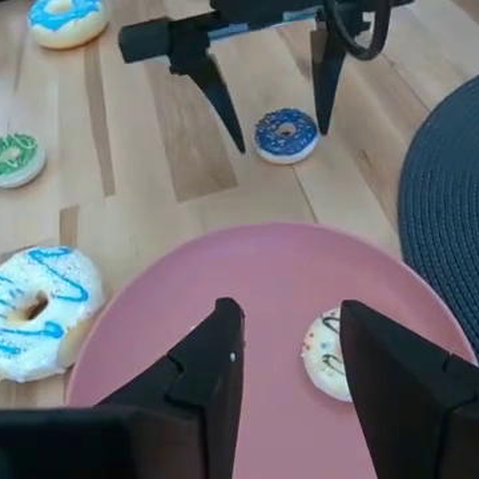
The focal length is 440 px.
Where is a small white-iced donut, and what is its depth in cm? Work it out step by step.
Position in the image: (326, 353)
Edges: (318, 317), (328, 395)
Size in pixels = √((328 - 318)² + (395 - 317)²) = 79 px
Real size ≈ 4.0 cm
Distance from the camera = focal length · real size / size in pixels = 440 · 4.0 / 79 = 22.3 cm
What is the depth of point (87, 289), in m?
0.246
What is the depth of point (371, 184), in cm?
30.3
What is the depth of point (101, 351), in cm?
22.9
